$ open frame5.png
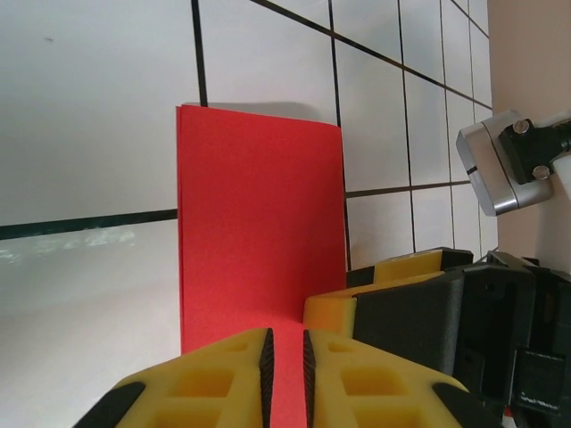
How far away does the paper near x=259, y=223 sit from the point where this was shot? 16.7cm, roughly.
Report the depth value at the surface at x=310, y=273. That's 19.2cm.
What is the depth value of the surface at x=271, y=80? I'd say 17.8cm.
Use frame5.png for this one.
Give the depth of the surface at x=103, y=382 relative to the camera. The depth is 11.7cm.
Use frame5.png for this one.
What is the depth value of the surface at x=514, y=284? It's 11.5cm away.
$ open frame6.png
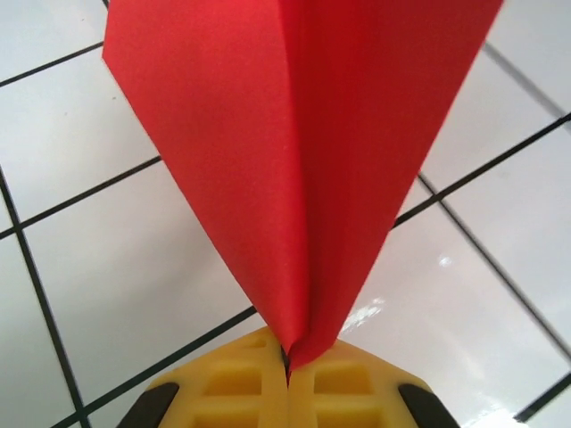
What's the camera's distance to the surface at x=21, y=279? 17.4cm.
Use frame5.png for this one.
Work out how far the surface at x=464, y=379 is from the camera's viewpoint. Close to 11.9cm.
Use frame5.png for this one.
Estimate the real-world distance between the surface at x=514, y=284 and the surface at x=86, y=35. approx 16.3cm
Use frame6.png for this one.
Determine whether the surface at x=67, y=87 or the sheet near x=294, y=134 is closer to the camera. It's the sheet near x=294, y=134.
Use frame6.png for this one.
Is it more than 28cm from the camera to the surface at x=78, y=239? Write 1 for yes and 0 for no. 0
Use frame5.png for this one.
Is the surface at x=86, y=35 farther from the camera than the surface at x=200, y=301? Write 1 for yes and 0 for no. 0
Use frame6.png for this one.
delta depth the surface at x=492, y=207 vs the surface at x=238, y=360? 11.7cm more distance.
